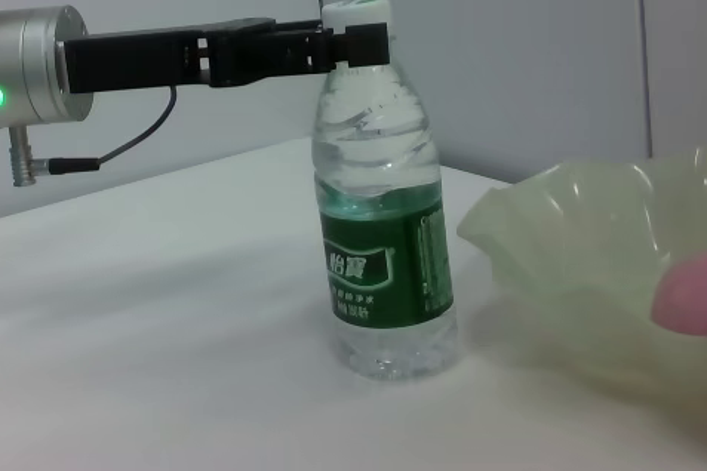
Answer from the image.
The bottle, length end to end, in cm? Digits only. 14.7
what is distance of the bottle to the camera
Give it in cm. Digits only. 40.4
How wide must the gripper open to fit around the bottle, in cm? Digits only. 5.6
